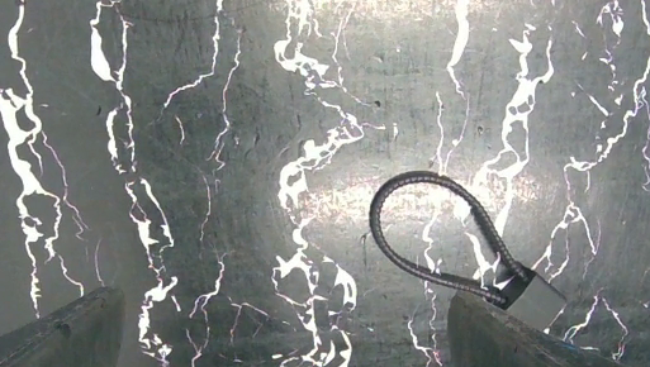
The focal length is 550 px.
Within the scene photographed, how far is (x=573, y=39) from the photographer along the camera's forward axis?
0.330 meters

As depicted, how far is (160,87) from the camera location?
0.990ft

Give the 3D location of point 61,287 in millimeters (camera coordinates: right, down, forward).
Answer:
(-159, 63, 317)

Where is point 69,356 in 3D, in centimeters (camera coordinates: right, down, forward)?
(-5.3, 3.6, 10.8)

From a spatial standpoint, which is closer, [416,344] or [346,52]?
[346,52]

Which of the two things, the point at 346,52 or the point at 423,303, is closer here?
the point at 346,52

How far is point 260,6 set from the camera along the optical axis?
0.986 feet

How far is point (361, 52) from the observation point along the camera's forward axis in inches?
12.36

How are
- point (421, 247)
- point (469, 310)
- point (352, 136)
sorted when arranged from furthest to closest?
point (421, 247)
point (352, 136)
point (469, 310)

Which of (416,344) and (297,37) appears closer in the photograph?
(297,37)

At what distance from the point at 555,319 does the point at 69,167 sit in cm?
32.3

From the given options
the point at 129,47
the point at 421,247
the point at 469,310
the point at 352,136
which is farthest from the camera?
the point at 421,247

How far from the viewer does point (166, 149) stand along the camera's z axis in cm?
30.9

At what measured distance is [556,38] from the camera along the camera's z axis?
32.8cm

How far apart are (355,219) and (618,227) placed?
0.566ft

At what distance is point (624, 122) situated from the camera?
34.6 cm

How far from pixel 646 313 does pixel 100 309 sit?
1.236ft

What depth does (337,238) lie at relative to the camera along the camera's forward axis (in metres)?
0.335

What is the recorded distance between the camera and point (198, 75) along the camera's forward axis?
0.995 feet

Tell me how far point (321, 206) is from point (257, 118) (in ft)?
0.211

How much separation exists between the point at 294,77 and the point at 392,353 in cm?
18.8

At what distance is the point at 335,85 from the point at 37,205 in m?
0.184

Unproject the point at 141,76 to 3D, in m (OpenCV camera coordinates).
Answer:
(-0.100, -0.058, 0.299)
